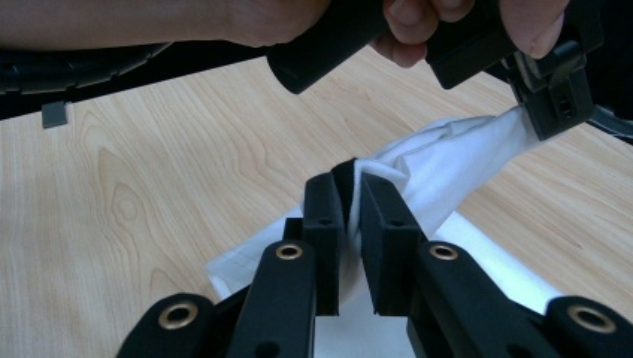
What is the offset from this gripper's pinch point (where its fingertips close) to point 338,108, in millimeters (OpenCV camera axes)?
(18, -91, 262)

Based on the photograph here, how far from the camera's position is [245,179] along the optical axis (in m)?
0.29

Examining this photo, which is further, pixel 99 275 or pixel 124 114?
pixel 124 114

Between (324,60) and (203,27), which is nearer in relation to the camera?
(203,27)

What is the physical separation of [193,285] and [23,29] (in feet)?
0.57

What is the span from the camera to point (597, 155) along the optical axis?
0.34 m

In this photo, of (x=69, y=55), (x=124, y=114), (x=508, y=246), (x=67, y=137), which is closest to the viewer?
(x=69, y=55)

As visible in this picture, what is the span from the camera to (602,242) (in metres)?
0.26

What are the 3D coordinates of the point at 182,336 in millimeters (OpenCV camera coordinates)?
(-21, 25, 52)

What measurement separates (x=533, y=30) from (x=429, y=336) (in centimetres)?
9.0

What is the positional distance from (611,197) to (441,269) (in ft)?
1.12

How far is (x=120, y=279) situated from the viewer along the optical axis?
0.22 m

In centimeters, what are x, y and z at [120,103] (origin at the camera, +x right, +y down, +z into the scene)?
(-21.8, -8.5, 35.9)

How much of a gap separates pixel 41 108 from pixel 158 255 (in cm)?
25.8

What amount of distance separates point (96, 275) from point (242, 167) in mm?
137

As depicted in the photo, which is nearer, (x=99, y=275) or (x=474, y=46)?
(x=474, y=46)

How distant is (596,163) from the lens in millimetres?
331

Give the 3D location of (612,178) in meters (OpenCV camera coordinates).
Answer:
(0.293, -0.002, 0.316)

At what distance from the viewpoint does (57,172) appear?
28.3cm

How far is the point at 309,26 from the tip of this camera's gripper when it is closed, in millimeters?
64

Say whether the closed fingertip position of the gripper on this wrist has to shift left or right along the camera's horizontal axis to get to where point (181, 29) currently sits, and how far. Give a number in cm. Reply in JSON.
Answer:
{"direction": "left", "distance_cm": 4.8}

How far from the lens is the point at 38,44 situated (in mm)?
85

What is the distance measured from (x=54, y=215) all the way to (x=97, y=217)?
33 millimetres

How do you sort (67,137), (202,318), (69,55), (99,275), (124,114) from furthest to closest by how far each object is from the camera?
(124,114), (67,137), (99,275), (69,55), (202,318)

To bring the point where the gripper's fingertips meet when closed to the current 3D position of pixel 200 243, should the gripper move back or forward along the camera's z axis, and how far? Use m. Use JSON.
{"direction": "forward", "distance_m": 0.128}

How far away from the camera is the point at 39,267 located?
8.69 inches

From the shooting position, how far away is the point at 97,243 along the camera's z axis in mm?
236
